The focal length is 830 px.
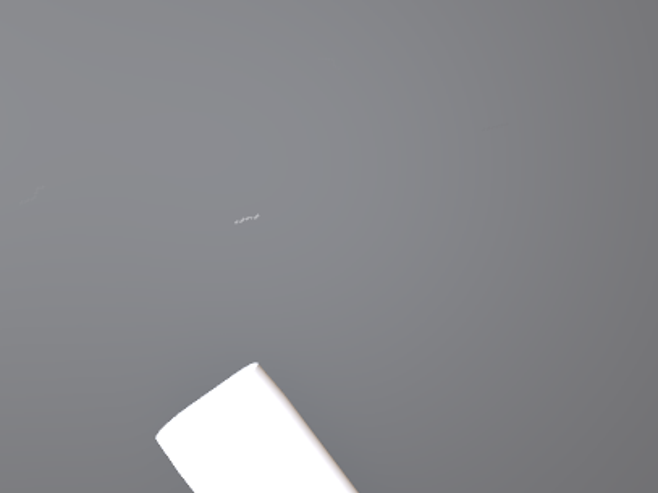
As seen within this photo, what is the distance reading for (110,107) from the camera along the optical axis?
4.72 inches

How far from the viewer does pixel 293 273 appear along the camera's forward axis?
12.3cm

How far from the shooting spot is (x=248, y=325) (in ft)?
0.407

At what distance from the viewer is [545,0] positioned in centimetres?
11.8

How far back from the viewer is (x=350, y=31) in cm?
11.9

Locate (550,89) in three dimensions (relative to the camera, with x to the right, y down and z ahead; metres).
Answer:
(0.032, -0.023, 0.120)

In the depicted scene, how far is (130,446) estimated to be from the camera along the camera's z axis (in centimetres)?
12.6

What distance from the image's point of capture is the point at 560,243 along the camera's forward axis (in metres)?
0.123

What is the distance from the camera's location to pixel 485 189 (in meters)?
0.122

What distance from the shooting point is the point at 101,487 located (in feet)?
0.417
